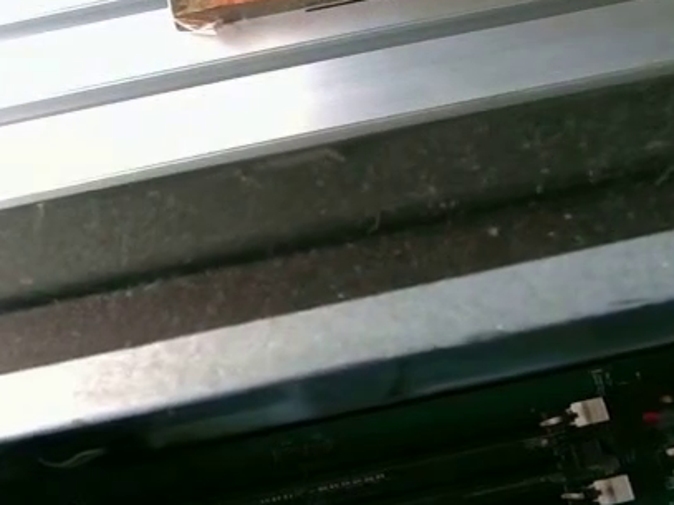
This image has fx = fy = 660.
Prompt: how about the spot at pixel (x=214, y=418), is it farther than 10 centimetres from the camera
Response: yep

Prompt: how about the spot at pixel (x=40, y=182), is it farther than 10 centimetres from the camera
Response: yep

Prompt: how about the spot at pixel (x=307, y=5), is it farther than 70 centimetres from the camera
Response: nope

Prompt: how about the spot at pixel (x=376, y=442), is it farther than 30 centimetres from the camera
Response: nope

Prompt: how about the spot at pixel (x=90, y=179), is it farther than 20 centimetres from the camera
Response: yep

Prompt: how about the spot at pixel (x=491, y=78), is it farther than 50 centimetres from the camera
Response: nope

